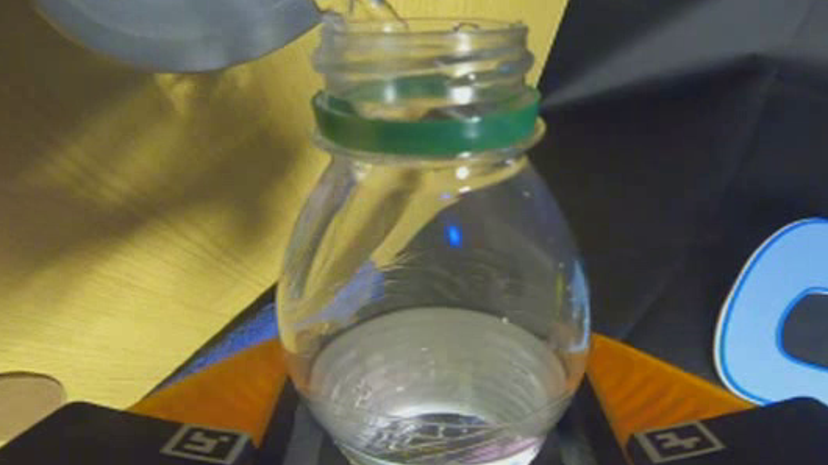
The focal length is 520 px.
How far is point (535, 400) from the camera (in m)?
0.09
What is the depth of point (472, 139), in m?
0.08
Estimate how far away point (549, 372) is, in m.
0.09
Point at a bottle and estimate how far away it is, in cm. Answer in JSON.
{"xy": [430, 297], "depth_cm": 8.4}
